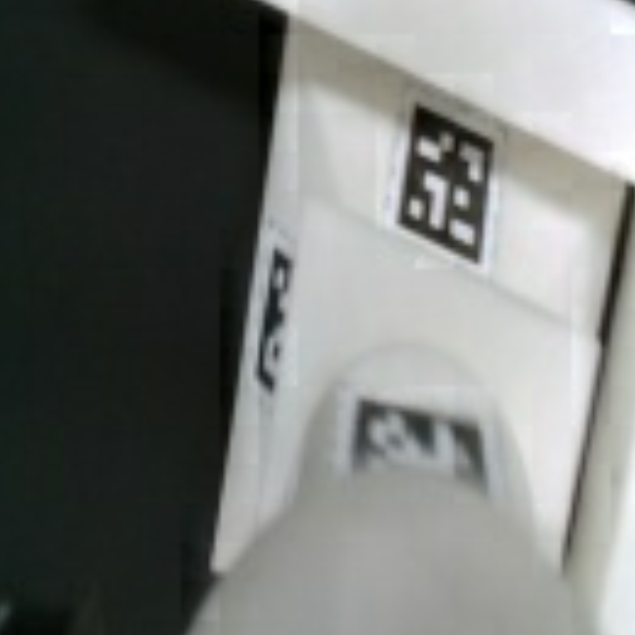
From the camera's viewpoint, the closer of point x=559, y=505 and point x=222, y=41 is point x=559, y=505.
In the real scene, point x=207, y=26 and point x=36, y=139 are separated by 0.049 metres, point to point.
The range offset of point x=36, y=139 beyond point x=603, y=2 is 0.052 metres.
